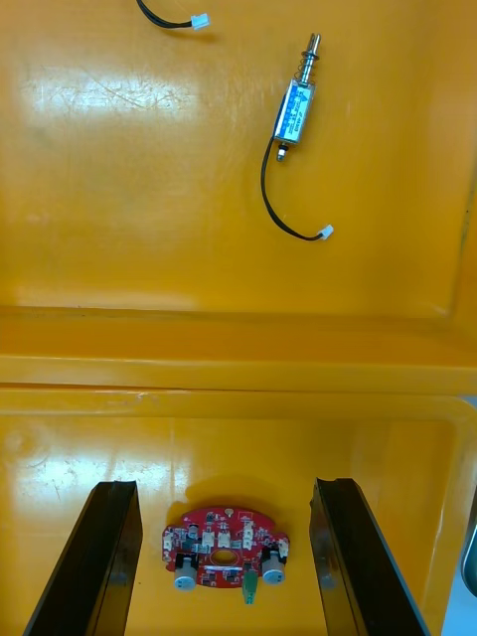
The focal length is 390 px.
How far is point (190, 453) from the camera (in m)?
0.269
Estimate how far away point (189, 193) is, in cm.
22.5
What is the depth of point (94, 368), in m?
0.185
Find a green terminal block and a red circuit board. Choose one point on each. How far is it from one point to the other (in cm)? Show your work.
Green terminal block: at (248, 586), depth ≈ 28.6 cm
Red circuit board: at (223, 547), depth ≈ 27.7 cm
Gap in the image plane ≈ 4.0 cm
Depth gap = 28.6 - 27.7 = 0.9 cm
Distance = √(gap in the image plane² + depth gap²) = √(4.0² + 0.9²) = 4.1 cm
